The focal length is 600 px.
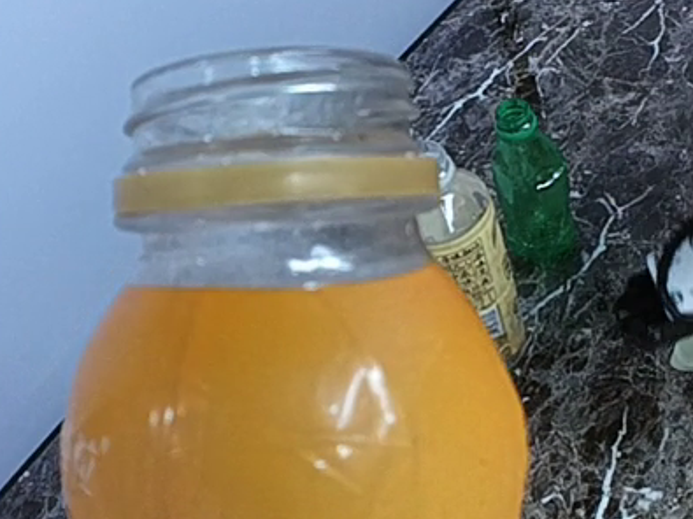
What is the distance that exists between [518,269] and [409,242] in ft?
1.55

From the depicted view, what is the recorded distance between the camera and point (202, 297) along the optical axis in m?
0.06

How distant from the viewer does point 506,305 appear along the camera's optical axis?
1.337 ft

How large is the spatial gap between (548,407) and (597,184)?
0.23m

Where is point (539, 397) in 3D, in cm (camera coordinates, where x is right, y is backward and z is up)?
(14.7, -43.5, -10.5)

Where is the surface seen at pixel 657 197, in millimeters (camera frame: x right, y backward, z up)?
(286, -502, 54)

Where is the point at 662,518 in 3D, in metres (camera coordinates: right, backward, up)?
(0.214, -0.342, -0.174)

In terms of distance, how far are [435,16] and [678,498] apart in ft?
2.47

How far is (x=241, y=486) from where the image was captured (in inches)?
1.96

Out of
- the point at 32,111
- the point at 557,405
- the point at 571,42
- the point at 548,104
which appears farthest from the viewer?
the point at 571,42

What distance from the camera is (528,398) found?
1.439 ft

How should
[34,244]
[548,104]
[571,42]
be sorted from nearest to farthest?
[34,244]
[548,104]
[571,42]

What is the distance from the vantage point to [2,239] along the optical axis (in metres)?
0.52

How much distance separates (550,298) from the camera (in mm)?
486

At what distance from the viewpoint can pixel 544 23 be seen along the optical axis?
73.4cm

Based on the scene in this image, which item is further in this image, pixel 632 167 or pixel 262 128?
pixel 632 167

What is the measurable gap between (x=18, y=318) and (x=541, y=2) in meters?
0.78

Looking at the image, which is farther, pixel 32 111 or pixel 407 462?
pixel 32 111

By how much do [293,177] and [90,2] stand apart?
568 mm

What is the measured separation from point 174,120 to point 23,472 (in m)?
0.68

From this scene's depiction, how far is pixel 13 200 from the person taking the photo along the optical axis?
519mm

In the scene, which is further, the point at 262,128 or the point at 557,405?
the point at 557,405

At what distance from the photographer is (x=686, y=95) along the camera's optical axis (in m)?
0.56
